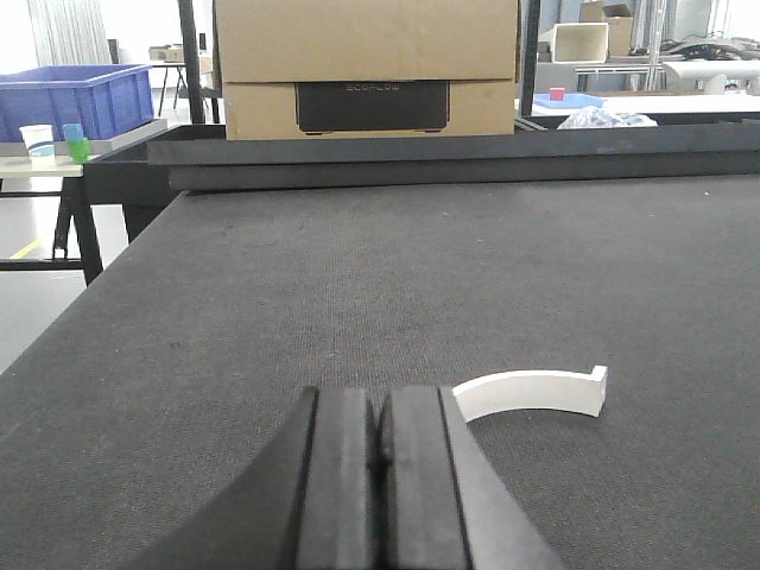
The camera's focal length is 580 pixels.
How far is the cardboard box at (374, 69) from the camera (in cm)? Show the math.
Real span ≈ 44.4 cm
Opposite edges: (222, 69), (514, 69)
Span in the image = 514 - 222 = 292 px
Distance from the camera = focal length × real span / span in the image = 580 × 44.4 / 292 = 88.2 cm
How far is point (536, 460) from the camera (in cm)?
33.3
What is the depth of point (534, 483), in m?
0.316
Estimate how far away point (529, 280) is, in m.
0.573
